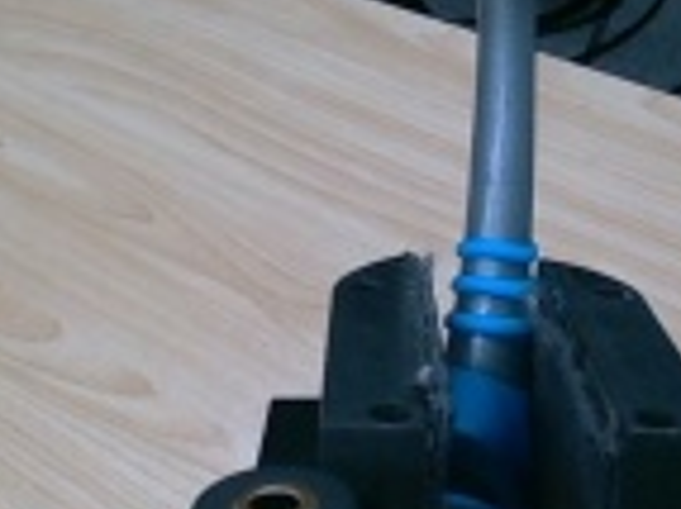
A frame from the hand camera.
The distance from the camera to the point at (302, 482) comes out to 3 in.
From where the picture was taken, the point at (26, 11) is about 22 in away.
The z-distance from the camera to the toothbrush @ (488, 221) is 4 in.
The depth of the point at (521, 178) exceeds that of the point at (407, 449) by 1 in.
